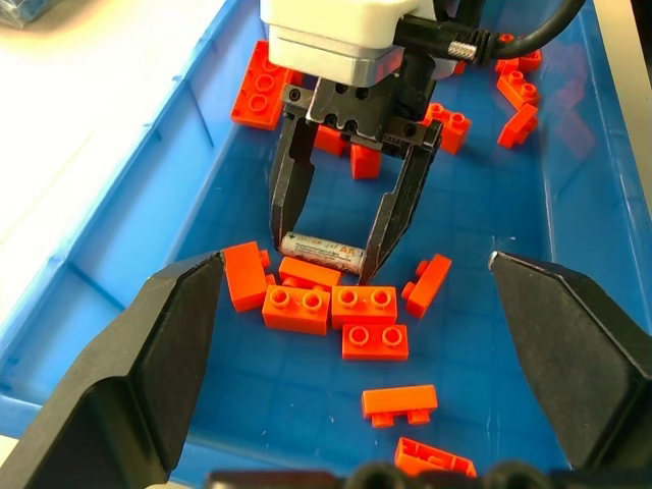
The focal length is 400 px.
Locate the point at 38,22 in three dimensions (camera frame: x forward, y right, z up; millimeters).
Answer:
(340, -247, 191)

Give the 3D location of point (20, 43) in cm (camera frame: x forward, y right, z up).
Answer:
(32.4, -24.9, 16.5)

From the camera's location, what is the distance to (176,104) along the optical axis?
7.72 inches

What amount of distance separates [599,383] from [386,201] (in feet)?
0.421

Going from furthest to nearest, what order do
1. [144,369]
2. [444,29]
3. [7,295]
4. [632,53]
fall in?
1. [632,53]
2. [7,295]
3. [444,29]
4. [144,369]

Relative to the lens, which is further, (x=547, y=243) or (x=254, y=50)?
(x=254, y=50)

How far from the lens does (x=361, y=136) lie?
176 millimetres

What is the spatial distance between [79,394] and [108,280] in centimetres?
12.4

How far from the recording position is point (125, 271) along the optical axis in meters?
0.174

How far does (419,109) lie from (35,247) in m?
0.215

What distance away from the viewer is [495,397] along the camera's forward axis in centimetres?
17.5

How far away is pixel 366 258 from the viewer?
0.192 m

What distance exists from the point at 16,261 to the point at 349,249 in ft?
0.589

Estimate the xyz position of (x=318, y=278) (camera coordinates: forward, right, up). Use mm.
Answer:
(193, -4, -15)

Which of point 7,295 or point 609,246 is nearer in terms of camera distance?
point 609,246

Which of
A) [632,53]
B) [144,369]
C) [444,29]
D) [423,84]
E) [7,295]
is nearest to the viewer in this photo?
[144,369]

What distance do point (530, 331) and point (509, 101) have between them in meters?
0.236

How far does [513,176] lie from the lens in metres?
0.239

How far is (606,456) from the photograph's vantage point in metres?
0.063

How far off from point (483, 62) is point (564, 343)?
0.323 feet

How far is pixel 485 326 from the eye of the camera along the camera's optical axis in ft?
0.633

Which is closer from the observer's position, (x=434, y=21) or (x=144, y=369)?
(x=144, y=369)

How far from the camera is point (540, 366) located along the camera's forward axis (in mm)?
80
